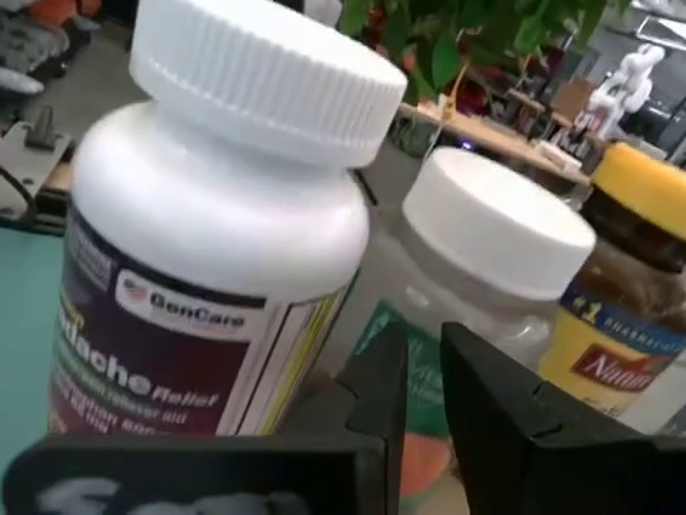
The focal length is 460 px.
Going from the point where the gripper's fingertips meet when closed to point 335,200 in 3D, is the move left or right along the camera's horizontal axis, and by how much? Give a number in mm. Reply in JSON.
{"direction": "left", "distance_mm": 20}

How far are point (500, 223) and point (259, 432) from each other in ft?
0.258

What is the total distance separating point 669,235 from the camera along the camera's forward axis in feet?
0.436

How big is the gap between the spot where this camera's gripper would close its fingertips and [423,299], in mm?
9

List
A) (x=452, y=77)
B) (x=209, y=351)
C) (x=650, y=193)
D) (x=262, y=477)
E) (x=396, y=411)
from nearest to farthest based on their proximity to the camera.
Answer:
(x=262, y=477), (x=396, y=411), (x=209, y=351), (x=650, y=193), (x=452, y=77)

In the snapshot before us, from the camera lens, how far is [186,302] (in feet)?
0.284

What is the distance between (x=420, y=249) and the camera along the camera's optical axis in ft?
0.366

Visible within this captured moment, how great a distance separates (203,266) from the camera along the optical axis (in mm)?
83

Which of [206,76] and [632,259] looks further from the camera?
[632,259]

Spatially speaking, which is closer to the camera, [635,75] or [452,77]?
[452,77]

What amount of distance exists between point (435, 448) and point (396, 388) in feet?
0.205

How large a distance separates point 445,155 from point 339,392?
78 millimetres

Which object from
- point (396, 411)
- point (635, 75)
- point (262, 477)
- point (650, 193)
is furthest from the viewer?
point (635, 75)

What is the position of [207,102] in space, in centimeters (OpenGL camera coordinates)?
(-2.2, 2.5, -7.7)

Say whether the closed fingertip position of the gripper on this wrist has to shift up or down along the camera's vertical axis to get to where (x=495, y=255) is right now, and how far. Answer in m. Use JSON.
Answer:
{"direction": "up", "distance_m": 0.019}

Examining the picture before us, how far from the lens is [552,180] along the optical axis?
272.0 centimetres

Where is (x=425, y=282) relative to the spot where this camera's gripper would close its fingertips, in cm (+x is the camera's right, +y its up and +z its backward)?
(0.1, 1.3, -0.3)

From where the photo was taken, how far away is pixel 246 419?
11.1cm

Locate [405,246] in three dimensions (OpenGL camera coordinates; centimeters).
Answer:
(1.6, 0.3, -11.6)

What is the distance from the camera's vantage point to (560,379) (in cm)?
14.7

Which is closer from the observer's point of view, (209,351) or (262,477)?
(262,477)

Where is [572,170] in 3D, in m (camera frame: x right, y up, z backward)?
(1.338, 0.504, -2.594)

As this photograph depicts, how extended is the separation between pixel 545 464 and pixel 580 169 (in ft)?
10.059

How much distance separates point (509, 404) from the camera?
64mm

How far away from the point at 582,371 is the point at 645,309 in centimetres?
2.7

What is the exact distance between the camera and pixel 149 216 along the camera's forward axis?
0.081 meters

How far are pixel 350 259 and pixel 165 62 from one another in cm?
5.1
